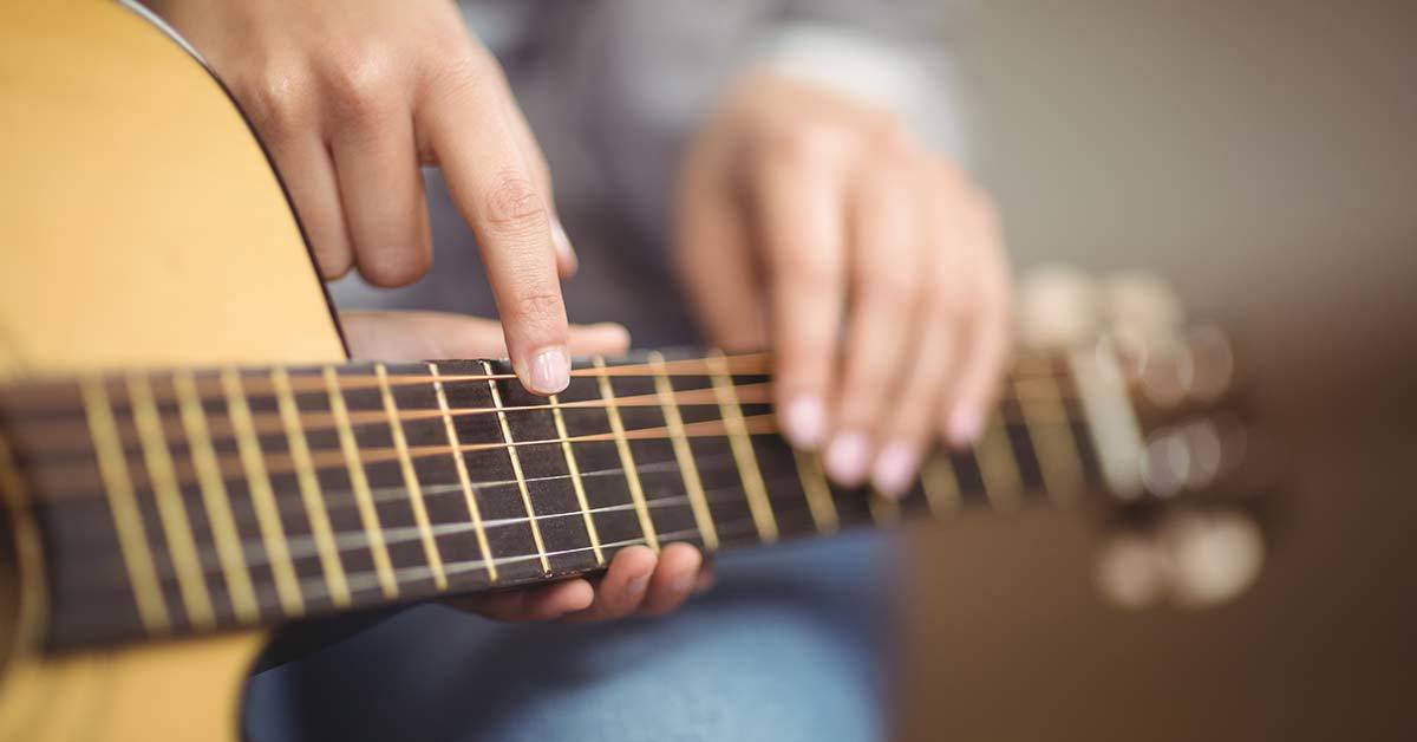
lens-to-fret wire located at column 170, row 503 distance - 257 mm
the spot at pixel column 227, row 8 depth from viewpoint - 271 mm
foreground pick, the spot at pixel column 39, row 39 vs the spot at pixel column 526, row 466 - The spot at pixel column 39, row 39
